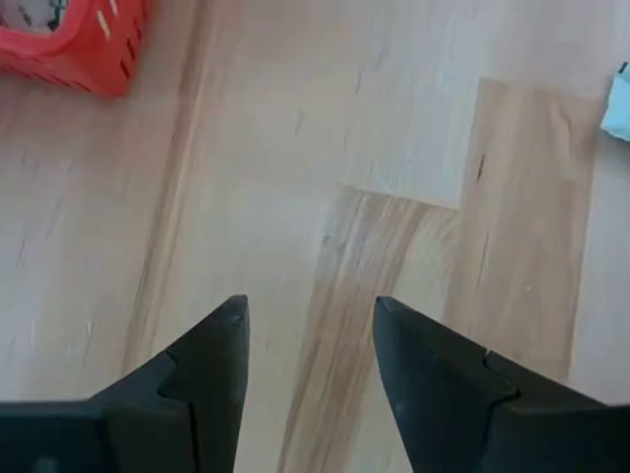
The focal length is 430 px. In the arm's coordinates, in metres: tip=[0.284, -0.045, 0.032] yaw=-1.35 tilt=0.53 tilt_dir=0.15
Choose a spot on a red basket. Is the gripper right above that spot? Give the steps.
Red basket: at (82, 58)
Spot straight below the gripper: (302, 315)
Offset right in the picture: about -0.058 m
Offset up in the picture: about 0.062 m
Picture right, in the arm's axes = (cos(yaw), sin(yaw)) = (cos(-1.35), sin(-1.35)) = (0.219, -0.976)
Picture up, in the arm's axes = (-sin(yaw), cos(yaw)) = (0.976, 0.219)
Move = offset right * picture right + offset up * picture up = -0.058 * (0.219, -0.976) + 0.062 * (0.976, 0.219) = (0.048, 0.070) m
Goal = tip + move = (0.284, -0.045) + (0.048, 0.070) = (0.332, 0.025) m
Length of the move = sqrt(0.048^2 + 0.070^2) = 0.085 m
Lined up (within 0.02 m)? 0.085 >= 0.02, so no
